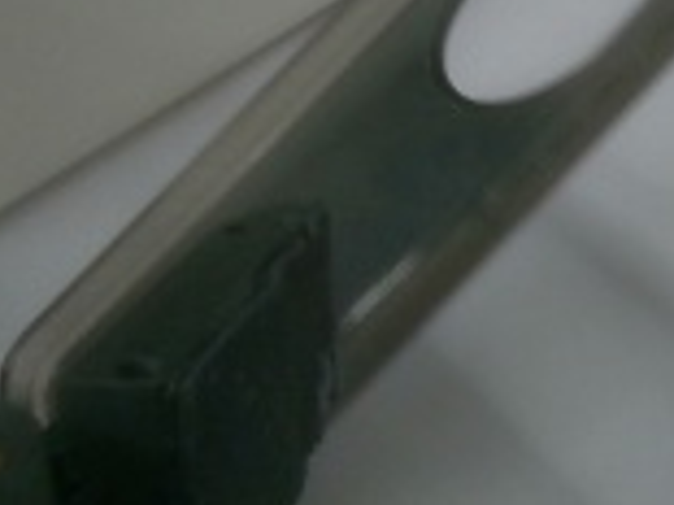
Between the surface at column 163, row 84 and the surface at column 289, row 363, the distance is 0.243 m.
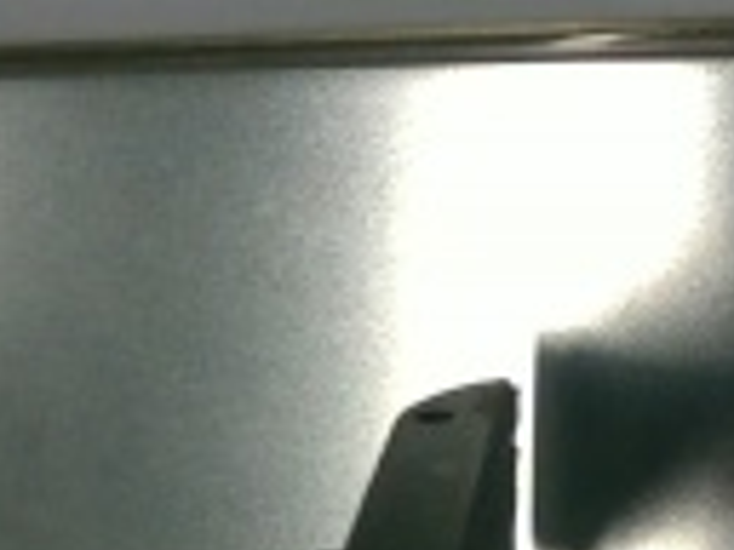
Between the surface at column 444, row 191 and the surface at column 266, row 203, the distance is 0.018 m.
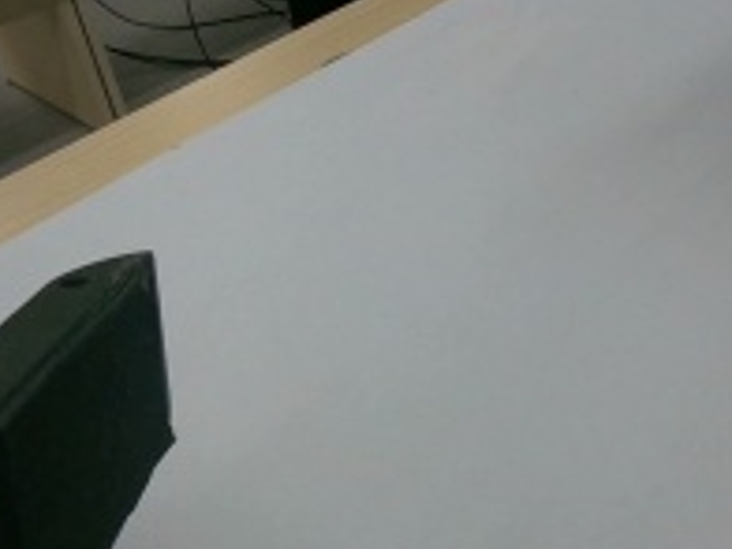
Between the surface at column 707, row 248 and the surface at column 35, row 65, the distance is 1.925 m.
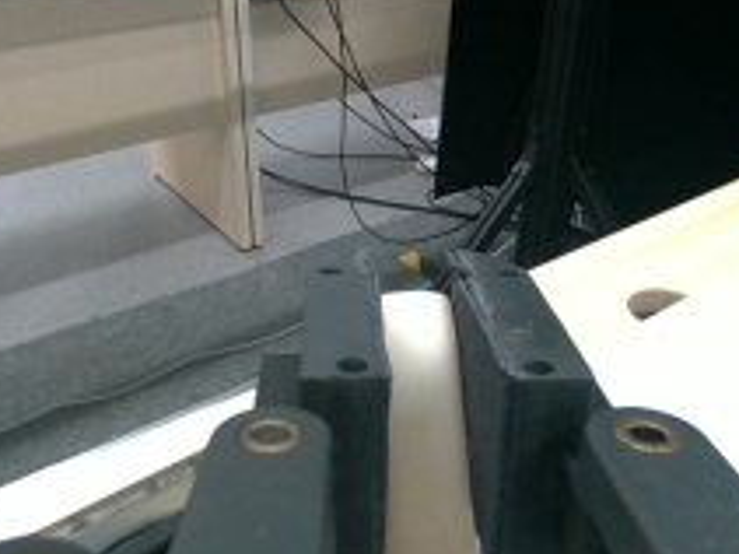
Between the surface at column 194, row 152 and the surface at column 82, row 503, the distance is 1.625 m.
